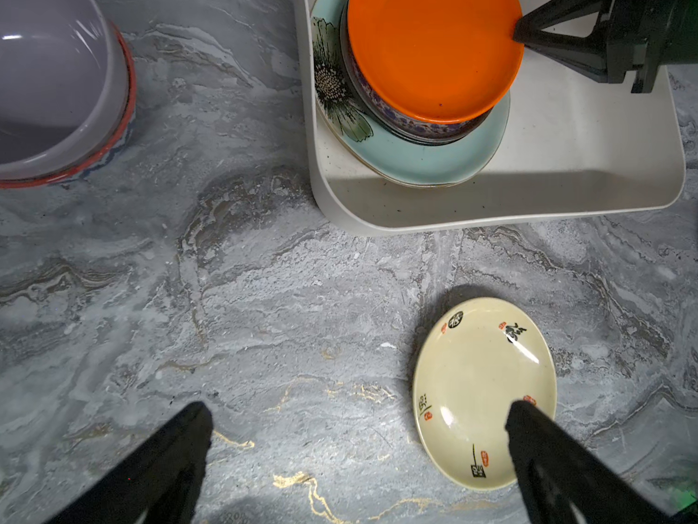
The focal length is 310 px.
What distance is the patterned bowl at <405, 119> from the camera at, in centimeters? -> approx. 25.3 cm
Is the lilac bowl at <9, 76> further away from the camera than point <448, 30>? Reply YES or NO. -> NO
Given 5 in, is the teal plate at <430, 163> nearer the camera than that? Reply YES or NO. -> NO
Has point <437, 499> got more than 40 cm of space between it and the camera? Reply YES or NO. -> NO
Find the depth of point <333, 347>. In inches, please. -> approx. 10.6 in
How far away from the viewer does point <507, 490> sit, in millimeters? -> approx. 301 mm
